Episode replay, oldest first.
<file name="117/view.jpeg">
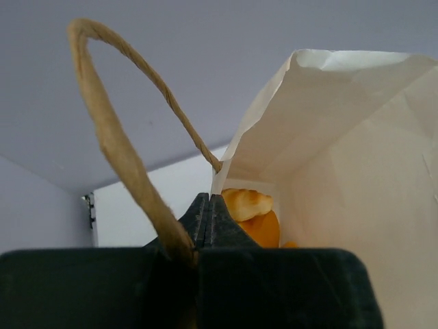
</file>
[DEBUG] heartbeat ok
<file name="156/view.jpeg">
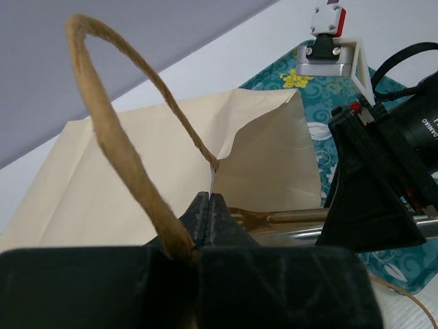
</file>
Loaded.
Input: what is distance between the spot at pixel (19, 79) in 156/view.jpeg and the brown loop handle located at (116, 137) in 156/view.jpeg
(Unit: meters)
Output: 0.481
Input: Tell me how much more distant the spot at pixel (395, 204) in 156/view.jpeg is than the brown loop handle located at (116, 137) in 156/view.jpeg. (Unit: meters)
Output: 0.115
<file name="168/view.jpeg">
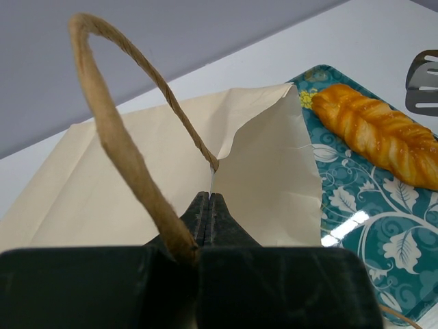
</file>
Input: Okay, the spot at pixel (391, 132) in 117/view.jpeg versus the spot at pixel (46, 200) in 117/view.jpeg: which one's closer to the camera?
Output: spot at pixel (391, 132) in 117/view.jpeg
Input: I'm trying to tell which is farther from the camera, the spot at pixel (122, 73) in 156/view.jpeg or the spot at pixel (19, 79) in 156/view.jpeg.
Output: spot at pixel (122, 73) in 156/view.jpeg
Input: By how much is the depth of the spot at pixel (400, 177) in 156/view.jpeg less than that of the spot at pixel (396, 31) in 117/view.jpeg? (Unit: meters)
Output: 0.235
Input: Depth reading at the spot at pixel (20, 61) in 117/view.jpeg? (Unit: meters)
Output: 0.279
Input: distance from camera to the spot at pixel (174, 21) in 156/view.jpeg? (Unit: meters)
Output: 0.503
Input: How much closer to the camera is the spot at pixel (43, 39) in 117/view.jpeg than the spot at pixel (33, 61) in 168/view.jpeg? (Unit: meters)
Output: 0.146
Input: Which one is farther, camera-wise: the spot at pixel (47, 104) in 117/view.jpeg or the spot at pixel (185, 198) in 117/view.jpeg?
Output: spot at pixel (185, 198) in 117/view.jpeg
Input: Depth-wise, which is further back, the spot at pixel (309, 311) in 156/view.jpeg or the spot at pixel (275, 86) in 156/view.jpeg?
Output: spot at pixel (275, 86) in 156/view.jpeg
